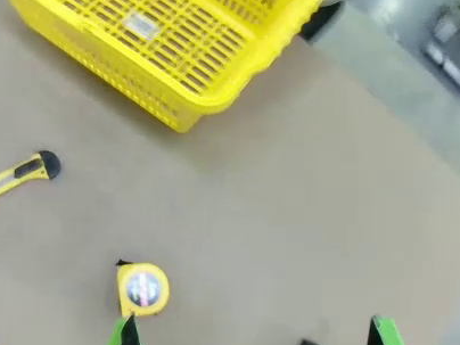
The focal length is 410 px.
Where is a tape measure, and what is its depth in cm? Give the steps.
Location: (142, 290)
Endpoints: (117, 289), (169, 289)
Size in pixels = 169 − 117 = 52 px
Physical size ≈ 5.9 cm
Distance from the camera = focal length × physical size / size in pixels = 410 × 5.9 / 52 = 46.5 cm
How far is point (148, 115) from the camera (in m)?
0.50
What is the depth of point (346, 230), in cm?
54.6
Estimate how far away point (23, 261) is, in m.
0.44
